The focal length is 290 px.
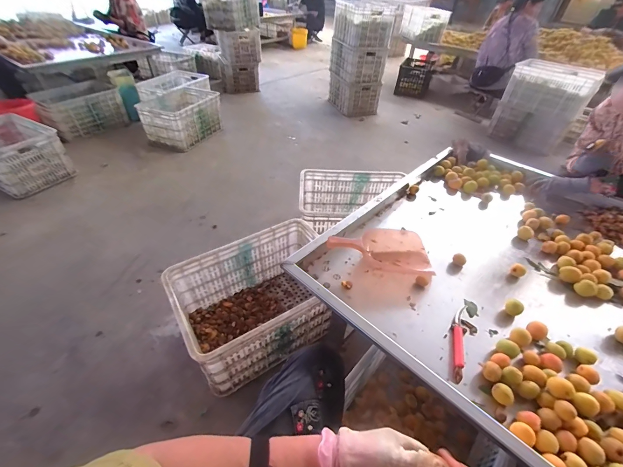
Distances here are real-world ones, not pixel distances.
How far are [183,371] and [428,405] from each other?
822 millimetres

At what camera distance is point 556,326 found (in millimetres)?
700

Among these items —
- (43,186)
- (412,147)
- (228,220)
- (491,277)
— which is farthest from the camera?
(412,147)

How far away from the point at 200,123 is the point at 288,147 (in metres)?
0.67

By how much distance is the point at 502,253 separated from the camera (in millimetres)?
885

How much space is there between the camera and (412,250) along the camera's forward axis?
2.804 ft

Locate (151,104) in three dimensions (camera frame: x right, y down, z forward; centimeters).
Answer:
(-121.8, -98.1, 222.4)

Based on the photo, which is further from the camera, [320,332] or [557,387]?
[320,332]

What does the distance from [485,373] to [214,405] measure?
31.04 inches

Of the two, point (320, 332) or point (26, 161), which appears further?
point (26, 161)

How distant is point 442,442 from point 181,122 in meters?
2.22

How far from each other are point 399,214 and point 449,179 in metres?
0.32

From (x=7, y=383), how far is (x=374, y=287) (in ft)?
4.29

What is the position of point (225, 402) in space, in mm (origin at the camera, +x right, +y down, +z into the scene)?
(-278, 549, 929)

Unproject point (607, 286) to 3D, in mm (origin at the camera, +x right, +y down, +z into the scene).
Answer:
(770, 139, 761)

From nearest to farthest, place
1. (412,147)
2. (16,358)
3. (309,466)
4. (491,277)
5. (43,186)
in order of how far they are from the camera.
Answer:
(309,466) → (491,277) → (16,358) → (43,186) → (412,147)

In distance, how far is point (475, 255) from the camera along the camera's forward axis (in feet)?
2.88

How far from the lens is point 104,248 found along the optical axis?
4.666 feet

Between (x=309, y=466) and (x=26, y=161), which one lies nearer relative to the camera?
(x=309, y=466)

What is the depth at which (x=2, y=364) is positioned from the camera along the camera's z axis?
1.02 metres

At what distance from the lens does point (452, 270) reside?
0.83 metres

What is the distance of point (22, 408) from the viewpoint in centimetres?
92.3

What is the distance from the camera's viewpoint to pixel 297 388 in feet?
1.87
